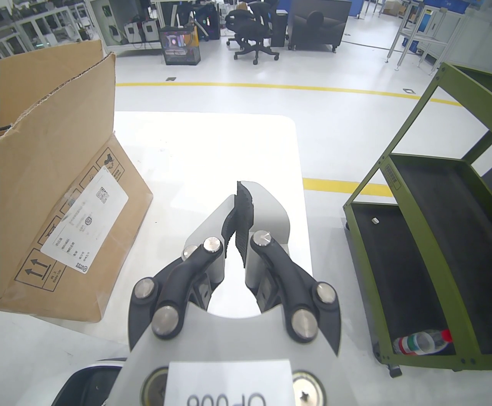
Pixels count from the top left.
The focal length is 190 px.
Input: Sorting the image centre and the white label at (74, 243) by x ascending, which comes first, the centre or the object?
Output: The object
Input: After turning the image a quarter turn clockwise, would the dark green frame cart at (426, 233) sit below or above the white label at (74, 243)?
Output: Below
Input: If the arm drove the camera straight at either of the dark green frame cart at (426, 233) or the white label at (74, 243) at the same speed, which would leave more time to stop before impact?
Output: The dark green frame cart
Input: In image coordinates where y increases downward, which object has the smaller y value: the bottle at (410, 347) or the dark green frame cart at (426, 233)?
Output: The dark green frame cart
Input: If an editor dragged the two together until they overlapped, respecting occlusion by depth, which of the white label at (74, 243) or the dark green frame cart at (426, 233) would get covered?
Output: The dark green frame cart
